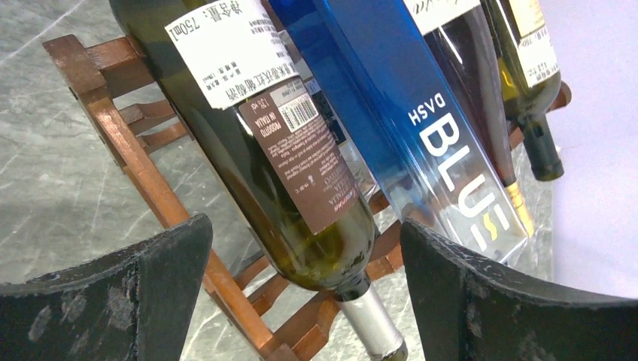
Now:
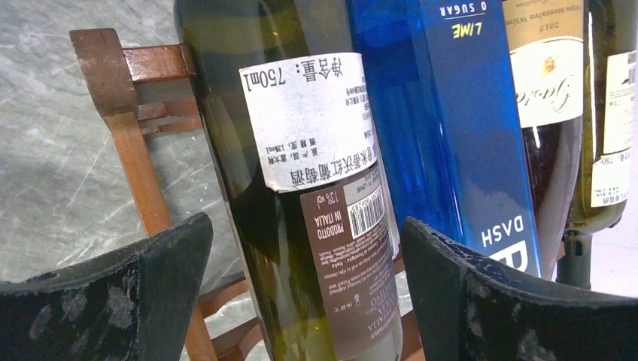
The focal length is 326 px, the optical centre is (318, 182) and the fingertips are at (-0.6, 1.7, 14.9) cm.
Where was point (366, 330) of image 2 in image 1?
[328, 204]
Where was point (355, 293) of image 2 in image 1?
[308, 175]
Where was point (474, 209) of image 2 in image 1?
[396, 97]
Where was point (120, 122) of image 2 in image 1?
[100, 107]
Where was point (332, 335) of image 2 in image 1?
[301, 212]
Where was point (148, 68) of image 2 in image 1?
[107, 58]
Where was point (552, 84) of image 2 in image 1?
out of view
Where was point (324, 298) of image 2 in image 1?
[284, 183]
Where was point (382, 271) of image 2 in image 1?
[328, 157]
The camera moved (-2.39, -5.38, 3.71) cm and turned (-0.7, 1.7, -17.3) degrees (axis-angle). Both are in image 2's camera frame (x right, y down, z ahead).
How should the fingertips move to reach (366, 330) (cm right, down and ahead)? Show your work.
Same point in image 1: (328, 204)
Lens distortion: small
Without the rotation = (328, 204) rotated by (0.7, -1.7, 17.3) degrees = (312, 201)
Disparity in y = 201 − 330 = -129 px
Pixels from centre = 201 − 182 = 19 px
Depth = (focal length × move down − pixels from centre × move ahead) ÷ disparity = (326 × (-5.38) − 19 × 3.71) ÷ (-129) = (-1753.88 − 70.49) ÷ (-129) = -1824.37 ÷ (-129) = 14.1 cm
Right of the camera = (x − centre x) × depth ÷ focal length = (366 − 318) × 14.1 ÷ 326 = 2.1 cm
Down from the camera = (y − centre y) × depth ÷ focal length = (330 − 182) × 14.1 ÷ 326 = 6.4 cm
From the fingertips = (right, down, depth) − fingertips = (2.1, 6.4, 14.1) − (-0.6, 1.7, 14.9) = (2.7, 4.7, -0.8) cm
If I closed now, would that point be between the fingertips? no
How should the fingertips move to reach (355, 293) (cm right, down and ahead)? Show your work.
Same point in image 1: (308, 175)
Lens distortion: small
Without the rotation = (308, 175) rotated by (0.7, -1.7, 17.3) degrees = (302, 167)
Disparity in y = 167 − 293 = -126 px
Pixels from centre = 167 − 182 = -15 px
Depth = (focal length × move down − pixels from centre × move ahead) ÷ disparity = (326 × (-5.38) − (-15) × 3.71) ÷ (-126) = (-1753.88 − (-55.65)) ÷ (-126) = -1698.23 ÷ (-126) = 13.5 cm
Right of the camera = (x − centre x) × depth ÷ focal length = (355 − 318) × 13.5 ÷ 326 = 1.5 cm
Down from the camera = (y − centre y) × depth ÷ focal length = (293 − 182) × 13.5 ÷ 326 = 4.6 cm
From the fingertips = (right, down, depth) − fingertips = (1.5, 4.6, 13.5) − (-0.6, 1.7, 14.9) = (2.1, 2.9, -1.4) cm
If I closed now, would that point be between the fingertips? maybe
